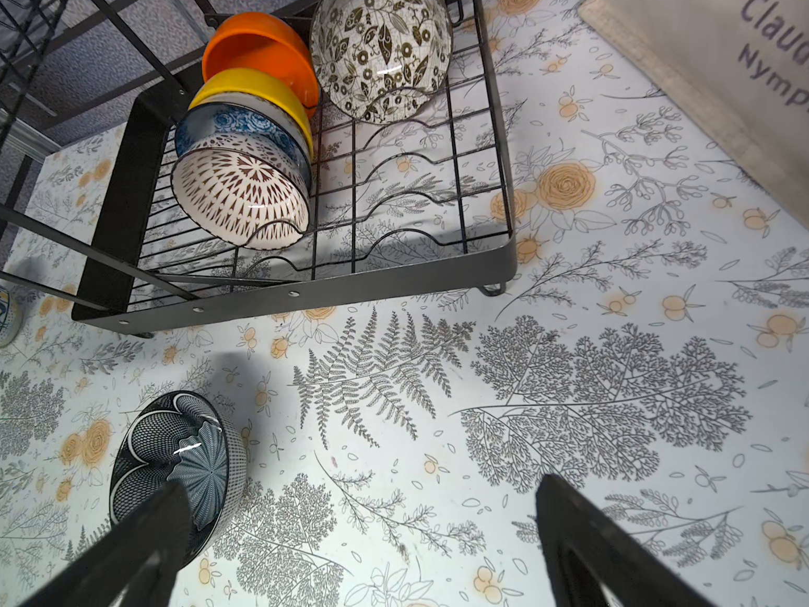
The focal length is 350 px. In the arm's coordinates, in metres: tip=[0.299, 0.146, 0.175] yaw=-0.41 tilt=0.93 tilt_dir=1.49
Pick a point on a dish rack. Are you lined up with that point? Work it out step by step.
Dish rack: pixel (341, 295)
Where the gripper would land if lowered straight down: (458, 471)
Offset right in the picture ≈ -0.068 m
Offset up in the picture ≈ 0.112 m
Picture right, in the arm's axes = (cos(yaw), sin(yaw)) = (cos(-0.41), sin(-0.41)) = (0.917, -0.399)
Picture up, in the arm's axes = (-sin(yaw), cos(yaw)) = (0.399, 0.917)
Move = offset right · picture right + offset up · picture up = -0.068 · (0.917, -0.399) + 0.112 · (0.399, 0.917) = (-0.018, 0.130) m
Target = tip + move = (0.299, 0.146) + (-0.018, 0.130) = (0.281, 0.276) m
Length of the move = √((-0.018)² + 0.130²) = 0.131 m
Lined up (within 0.02 m)? 0.131 ≥ 0.02, so no
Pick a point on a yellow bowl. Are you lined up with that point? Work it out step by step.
Yellow bowl: pixel (261, 85)
Where the gripper would land if lowered straight down: (458, 471)
Offset right in the picture ≈ -0.117 m
Offset up in the picture ≈ 0.270 m
Picture right, in the arm's axes = (cos(yaw), sin(yaw)) = (cos(-0.41), sin(-0.41)) = (0.917, -0.399)
Picture up, in the arm's axes = (-sin(yaw), cos(yaw)) = (0.399, 0.917)
Move = offset right · picture right + offset up · picture up = -0.117 · (0.917, -0.399) + 0.270 · (0.399, 0.917) = (0.000, 0.294) m
Target = tip + move = (0.299, 0.146) + (0.000, 0.294) = (0.299, 0.440) m
Length of the move = √(0.000² + 0.294²) = 0.294 m
Lined up (within 0.02 m)? 0.294 ≥ 0.02, so no
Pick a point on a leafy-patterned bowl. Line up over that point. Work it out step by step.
Leafy-patterned bowl: pixel (383, 51)
Where the gripper would land if lowered straight down: (458, 471)
Offset right in the picture ≈ -0.029 m
Offset up in the picture ≈ 0.333 m
Picture right, in the arm's axes = (cos(yaw), sin(yaw)) = (cos(-0.41), sin(-0.41)) = (0.917, -0.399)
Picture up, in the arm's axes = (-sin(yaw), cos(yaw)) = (0.399, 0.917)
Move = offset right · picture right + offset up · picture up = -0.029 · (0.917, -0.399) + 0.333 · (0.399, 0.917) = (0.106, 0.317) m
Target = tip + move = (0.299, 0.146) + (0.106, 0.317) = (0.405, 0.463) m
Length of the move = √(0.106² + 0.317²) = 0.334 m
Lined up already (within 0.02 m)? 0.334 ≥ 0.02, so no
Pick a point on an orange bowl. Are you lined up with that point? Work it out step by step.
Orange bowl: pixel (249, 39)
Where the gripper would land if lowered straight down: (458, 471)
Offset right in the picture ≈ -0.140 m
Offset up in the picture ≈ 0.336 m
Picture right, in the arm's axes = (cos(yaw), sin(yaw)) = (cos(-0.41), sin(-0.41)) = (0.917, -0.399)
Picture up, in the arm's axes = (-sin(yaw), cos(yaw)) = (0.399, 0.917)
Move = offset right · picture right + offset up · picture up = -0.140 · (0.917, -0.399) + 0.336 · (0.399, 0.917) = (0.006, 0.364) m
Target = tip + move = (0.299, 0.146) + (0.006, 0.364) = (0.305, 0.510) m
Length of the move = √(0.006² + 0.364²) = 0.364 m
Lined up (within 0.02 m)? 0.364 ≥ 0.02, so no
